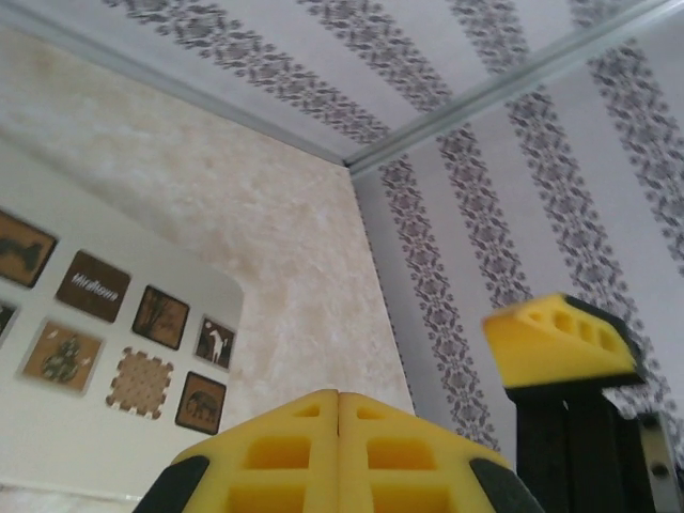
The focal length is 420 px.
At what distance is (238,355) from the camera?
0.463 m

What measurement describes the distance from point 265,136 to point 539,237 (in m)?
0.482

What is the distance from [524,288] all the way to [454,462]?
2.372ft

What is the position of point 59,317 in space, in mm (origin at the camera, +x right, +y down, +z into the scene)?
(-165, 35, 249)

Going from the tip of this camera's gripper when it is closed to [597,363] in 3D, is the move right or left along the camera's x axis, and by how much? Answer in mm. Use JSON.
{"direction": "right", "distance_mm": 113}

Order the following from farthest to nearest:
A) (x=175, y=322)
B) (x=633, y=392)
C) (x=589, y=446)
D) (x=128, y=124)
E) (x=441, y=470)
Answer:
(x=633, y=392), (x=128, y=124), (x=175, y=322), (x=589, y=446), (x=441, y=470)

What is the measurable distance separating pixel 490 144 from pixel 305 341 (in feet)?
1.618

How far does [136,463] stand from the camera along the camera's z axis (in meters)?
0.259

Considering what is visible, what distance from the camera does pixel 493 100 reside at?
0.754m

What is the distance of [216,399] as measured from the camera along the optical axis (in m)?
0.320

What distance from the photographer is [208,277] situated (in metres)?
0.353

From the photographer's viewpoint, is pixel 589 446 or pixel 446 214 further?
pixel 446 214

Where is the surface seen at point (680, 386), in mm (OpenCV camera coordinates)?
(493, 180, 594)

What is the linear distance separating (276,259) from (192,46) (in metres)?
0.282

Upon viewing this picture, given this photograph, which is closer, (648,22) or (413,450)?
(413,450)

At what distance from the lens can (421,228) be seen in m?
0.828

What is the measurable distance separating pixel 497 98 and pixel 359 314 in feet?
1.505

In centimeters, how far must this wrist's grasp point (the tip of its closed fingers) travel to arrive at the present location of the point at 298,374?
45.5

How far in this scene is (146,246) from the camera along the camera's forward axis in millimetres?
314

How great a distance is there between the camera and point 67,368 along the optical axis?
0.244 m

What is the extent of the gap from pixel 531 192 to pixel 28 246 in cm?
70.9

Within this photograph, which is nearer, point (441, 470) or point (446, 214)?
point (441, 470)

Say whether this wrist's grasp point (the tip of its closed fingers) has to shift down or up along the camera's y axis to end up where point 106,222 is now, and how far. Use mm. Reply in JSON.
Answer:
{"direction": "up", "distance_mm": 60}

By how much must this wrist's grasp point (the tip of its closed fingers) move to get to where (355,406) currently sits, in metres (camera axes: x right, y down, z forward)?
(0.003, -0.005, -0.011)

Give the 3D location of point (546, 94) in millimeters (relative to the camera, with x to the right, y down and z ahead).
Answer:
(360, -282, 709)

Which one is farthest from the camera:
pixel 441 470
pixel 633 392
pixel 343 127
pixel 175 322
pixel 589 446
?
pixel 343 127

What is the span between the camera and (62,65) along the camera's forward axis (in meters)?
0.402
